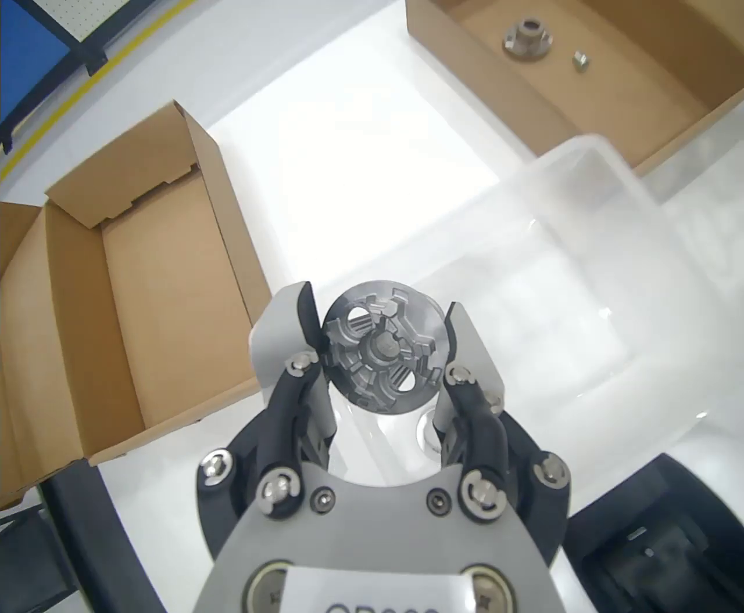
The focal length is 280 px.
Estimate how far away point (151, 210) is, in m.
0.355
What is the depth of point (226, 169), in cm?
34.3
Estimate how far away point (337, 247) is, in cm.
30.4
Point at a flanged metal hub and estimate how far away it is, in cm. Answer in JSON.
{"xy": [527, 37], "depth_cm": 25.6}
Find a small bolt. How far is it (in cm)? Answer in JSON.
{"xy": [579, 60], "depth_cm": 26.9}
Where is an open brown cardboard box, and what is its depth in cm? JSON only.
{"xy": [170, 277], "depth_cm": 33.8}
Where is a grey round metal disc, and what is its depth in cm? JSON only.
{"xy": [376, 360], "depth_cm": 12.2}
